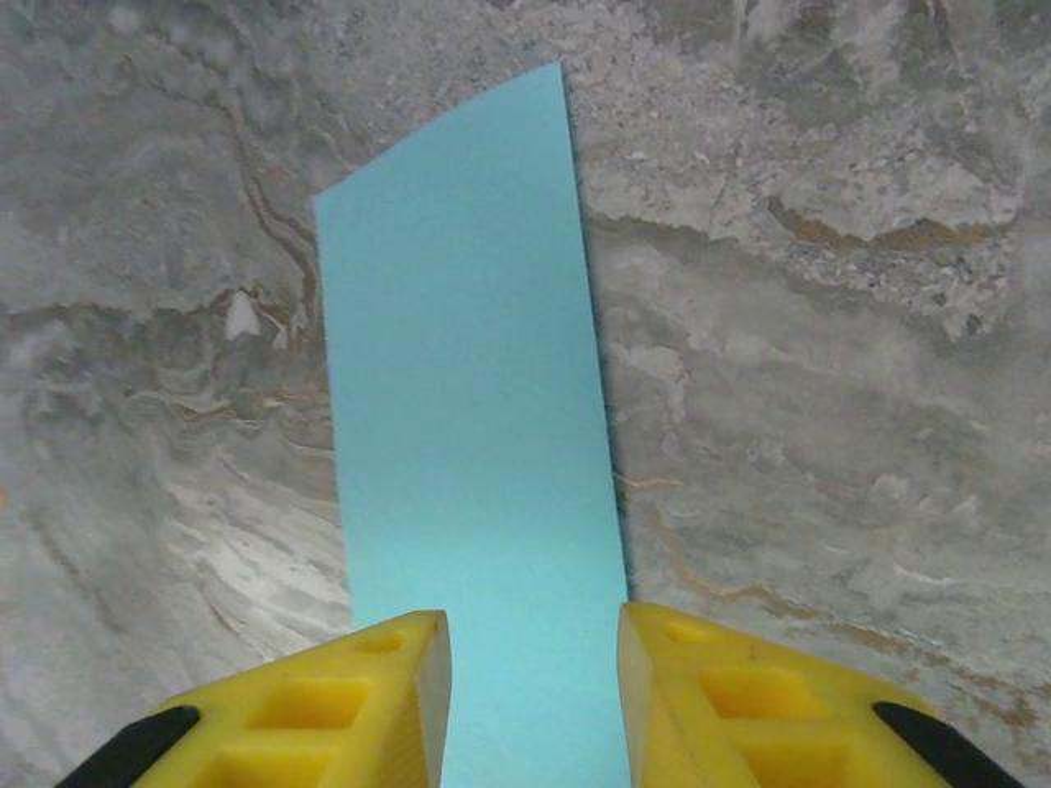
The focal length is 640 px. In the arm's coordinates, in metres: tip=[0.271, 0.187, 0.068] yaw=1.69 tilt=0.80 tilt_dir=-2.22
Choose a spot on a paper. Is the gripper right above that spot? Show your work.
Paper: at (468, 411)
Spot straight below the gripper: (683, 574)
Error right in the image: about -0.058 m
Error up in the image: about 0.037 m
Image right, in the arm's axes = (cos(yaw), sin(yaw)) = (cos(1.69), sin(1.69)) = (-0.119, 0.993)
Image up, in the arm's axes = (-sin(yaw), cos(yaw)) = (-0.993, -0.119)
Move = error right * image right + error up * image up = -0.058 * (-0.119, 0.993) + 0.037 * (-0.993, -0.119) = (-0.030, -0.062) m
New position = tip + move = (0.271, 0.187) + (-0.030, -0.062) = (0.241, 0.125) m
Distance to move = sqrt((-0.030)^2 + (-0.062)^2) = 0.069 m
Lined up (within 0.02 m)? 0.069 >= 0.02, so no
